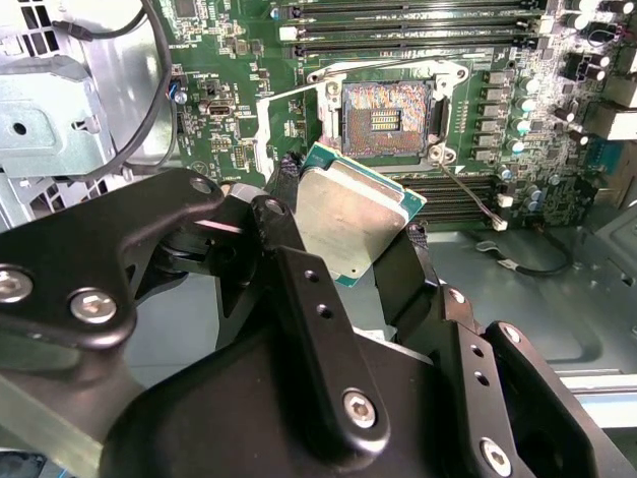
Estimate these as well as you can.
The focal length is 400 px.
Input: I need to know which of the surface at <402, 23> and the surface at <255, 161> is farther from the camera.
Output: the surface at <255, 161>
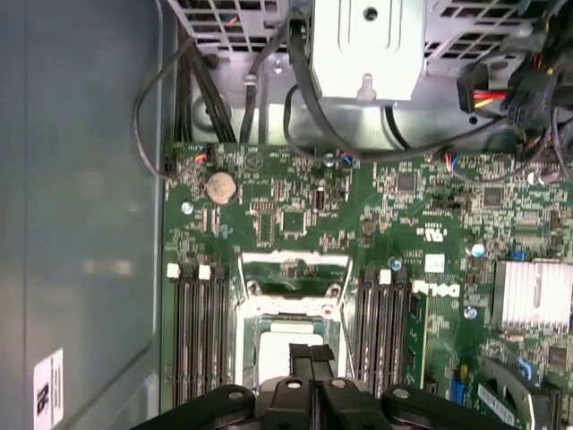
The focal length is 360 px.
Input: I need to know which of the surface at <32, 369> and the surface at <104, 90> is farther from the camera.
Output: the surface at <104, 90>
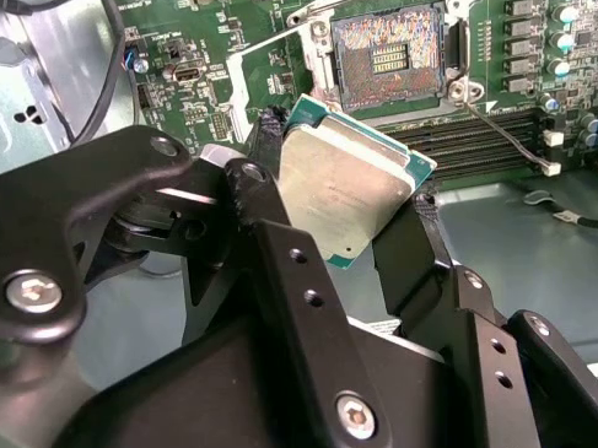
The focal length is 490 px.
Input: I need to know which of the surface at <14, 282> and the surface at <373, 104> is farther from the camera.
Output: the surface at <373, 104>
